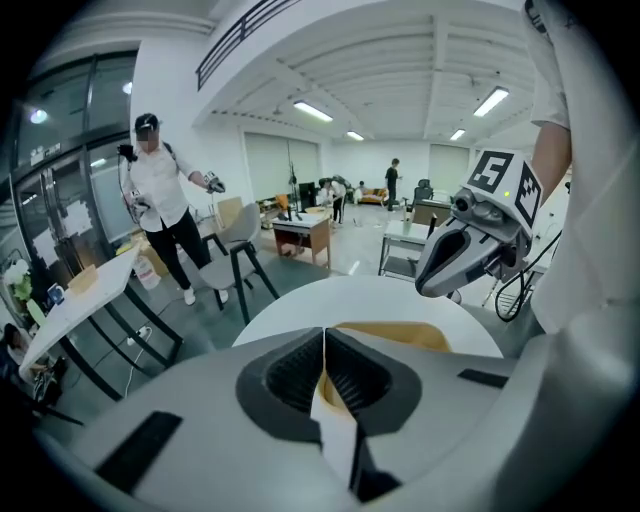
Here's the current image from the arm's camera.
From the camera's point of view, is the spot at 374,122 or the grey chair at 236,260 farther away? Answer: Probably the spot at 374,122.
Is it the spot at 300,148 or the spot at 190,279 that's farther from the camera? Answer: I think the spot at 300,148.
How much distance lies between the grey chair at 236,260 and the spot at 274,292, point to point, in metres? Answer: Best guess: 0.42 m.
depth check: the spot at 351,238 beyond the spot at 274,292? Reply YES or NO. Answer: YES.
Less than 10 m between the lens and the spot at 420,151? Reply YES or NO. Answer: YES.
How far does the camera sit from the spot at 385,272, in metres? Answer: Approximately 1.54 m.
